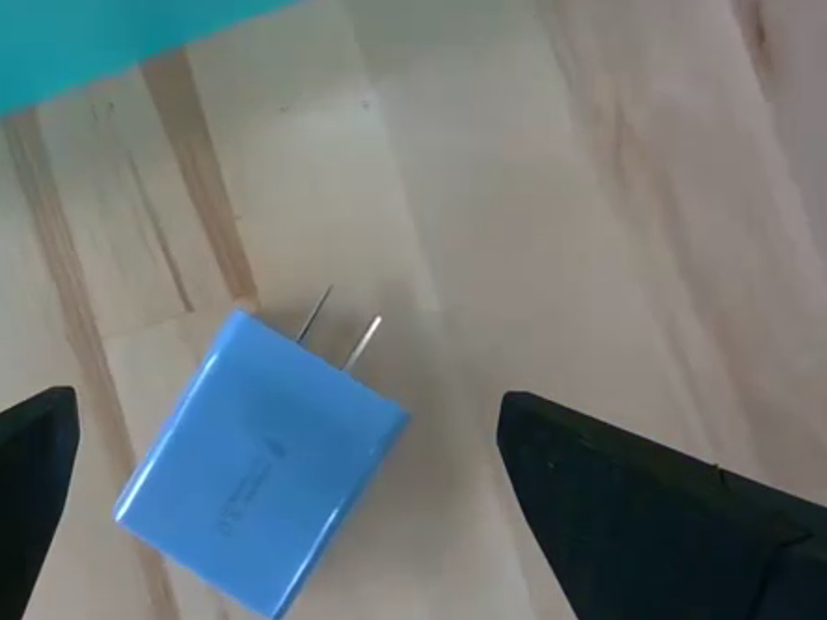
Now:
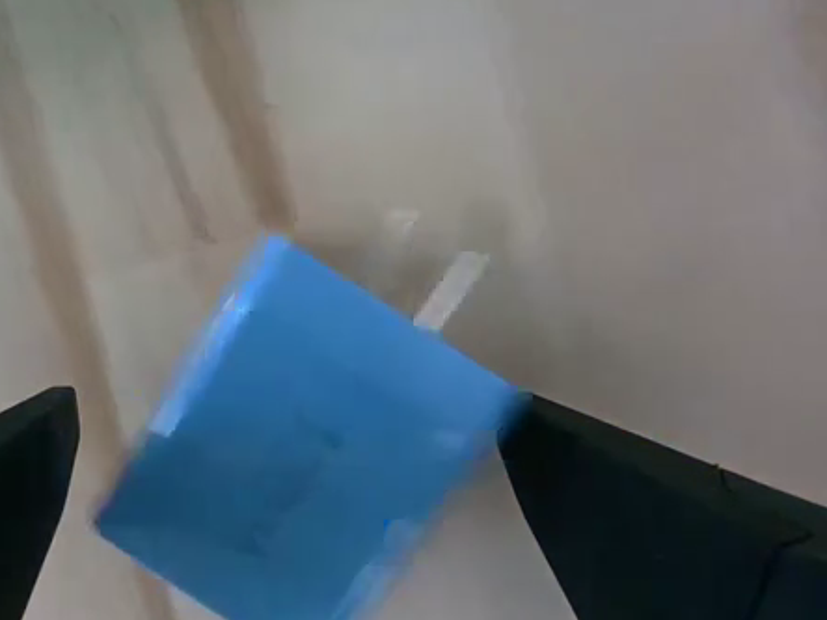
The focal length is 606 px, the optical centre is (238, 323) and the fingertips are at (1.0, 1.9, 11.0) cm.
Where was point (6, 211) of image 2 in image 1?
[45, 291]
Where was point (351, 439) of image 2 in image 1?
[291, 450]
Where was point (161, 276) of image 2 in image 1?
[159, 338]
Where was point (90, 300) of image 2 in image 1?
[106, 357]
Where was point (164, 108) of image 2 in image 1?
[162, 218]
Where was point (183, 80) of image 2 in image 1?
[175, 199]
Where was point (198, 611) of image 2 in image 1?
[184, 573]
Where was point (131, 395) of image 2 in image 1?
[139, 428]
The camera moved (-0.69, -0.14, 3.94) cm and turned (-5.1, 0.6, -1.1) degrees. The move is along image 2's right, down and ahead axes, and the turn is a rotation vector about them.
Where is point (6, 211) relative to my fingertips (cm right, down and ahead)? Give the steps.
Match in image 1: (45, 291)
Lens distortion: small
Corrected for the turn = (45, 291) rotated by (5.1, -0.6, 1.1) degrees = (37, 232)
Shift in x = 37 - 6 = 31 px
Pixels from centre = 37 - 238 = -201 px
Depth = (focal length * move right - pixels from centre * move ahead) / shift = (606 * (-0.69) - (-201) * 3.94) / 31 = (-418.14 - (-791.94)) / 31 = 373.8 / 31 = 12.1 cm
Right of the camera = (x - centre x) * depth / focal length = (6 - 238) * 12.1 / 606 = -4.6 cm
Down from the camera = (y - centre y) * depth / focal length = (211 - 323) * 12.1 / 606 = -2.2 cm
Offset = (right, down, depth) - fingertips = (-4.6, -2.2, 12.1) - (1.0, 1.9, 11.0) = (-5.6, -4.1, 1.1) cm
Is that point where the fingertips would close? no
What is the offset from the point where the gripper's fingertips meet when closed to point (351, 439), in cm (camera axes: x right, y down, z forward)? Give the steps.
Match in image 1: (291, 450)
Lens distortion: small
Corrected for the turn = (291, 450) rotated by (5.1, -0.6, 1.1) degrees = (282, 395)
Shift in x = 282 - 351 = -69 px
Pixels from centre = 282 - 238 = 44 px
Depth = (focal length * move right - pixels from centre * move ahead) / shift = (606 * (-0.69) - 44 * 3.94) / (-69) = (-418.14 - 173.36) / (-69) = -591.5 / (-69) = 8.6 cm
Right of the camera = (x - centre x) * depth / focal length = (351 - 238) * 8.6 / 606 = 1.6 cm
Down from the camera = (y - centre y) * depth / focal length = (439 - 323) * 8.6 / 606 = 1.6 cm
Offset = (right, down, depth) - fingertips = (1.6, 1.6, 8.6) - (1.0, 1.9, 11.0) = (0.6, -0.3, -2.4) cm
Is that point where the fingertips would close? maybe
